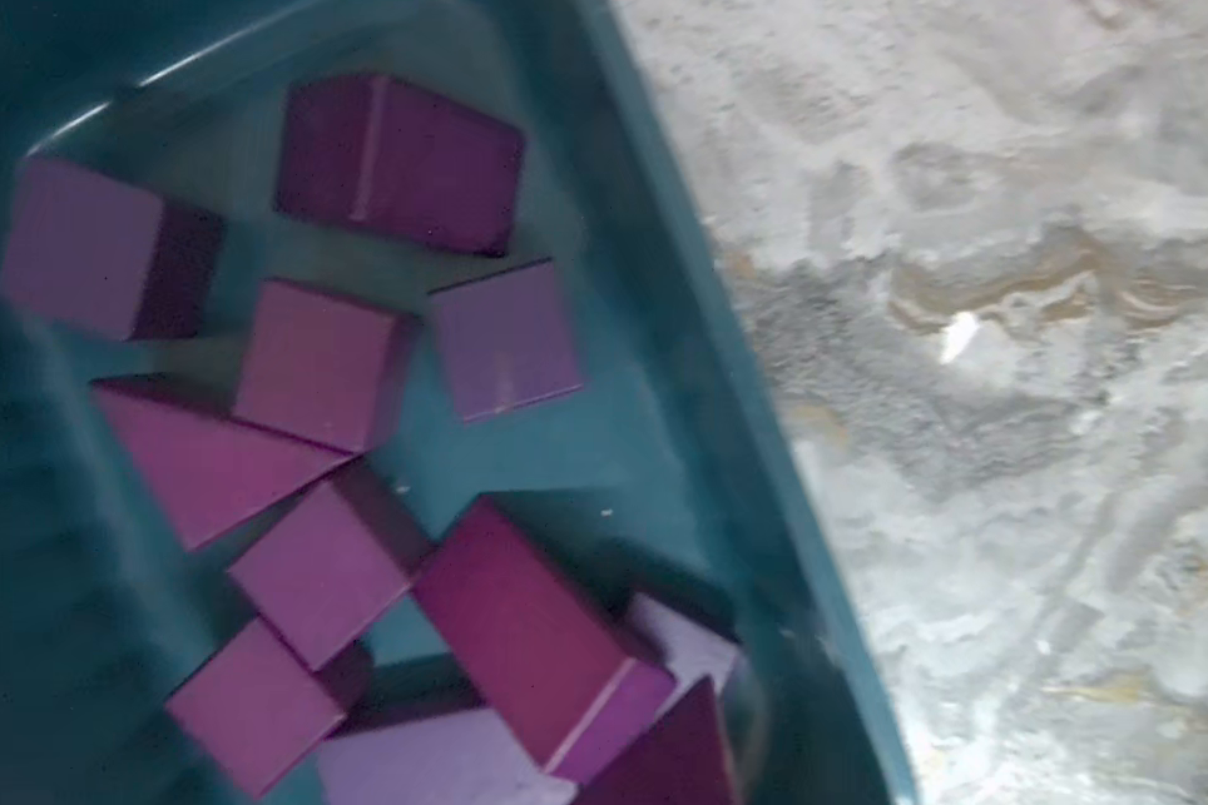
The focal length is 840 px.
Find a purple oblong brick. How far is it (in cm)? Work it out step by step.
Pixel: (568, 676)
Endpoints: (484, 696), (580, 592)
Apparent size = sqrt((580 - 484)^2 + (696 - 592)^2) = 142 px
Actual size: about 3.0 cm
Distance from the camera = focal length * actual size / apparent size = 840 * 3.0 / 142 = 17.7 cm
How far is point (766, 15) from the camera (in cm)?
20.0
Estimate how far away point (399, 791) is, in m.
0.200
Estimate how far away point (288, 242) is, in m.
0.206
